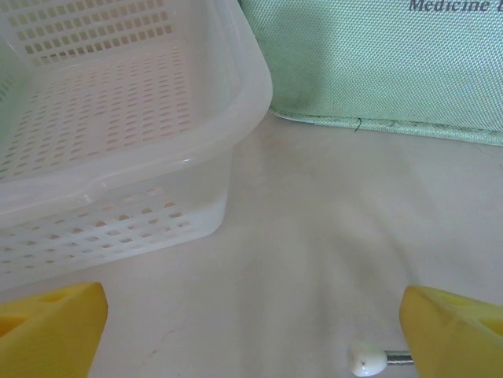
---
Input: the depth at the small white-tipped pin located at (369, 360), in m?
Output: 0.122m
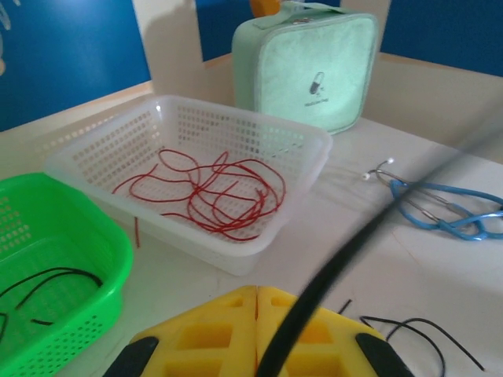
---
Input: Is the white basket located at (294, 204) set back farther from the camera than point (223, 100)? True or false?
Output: false
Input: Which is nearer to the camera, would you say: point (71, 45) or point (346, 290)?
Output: point (346, 290)
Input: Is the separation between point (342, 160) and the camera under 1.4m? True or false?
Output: true
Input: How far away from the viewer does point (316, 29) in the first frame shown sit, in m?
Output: 0.181m
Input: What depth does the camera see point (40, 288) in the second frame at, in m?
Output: 0.383m
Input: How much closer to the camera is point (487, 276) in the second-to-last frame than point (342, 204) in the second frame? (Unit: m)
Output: 0.333m
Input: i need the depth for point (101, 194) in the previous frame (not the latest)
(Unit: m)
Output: 0.091m
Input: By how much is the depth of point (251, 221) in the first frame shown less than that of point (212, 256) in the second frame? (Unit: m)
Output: 0.172m
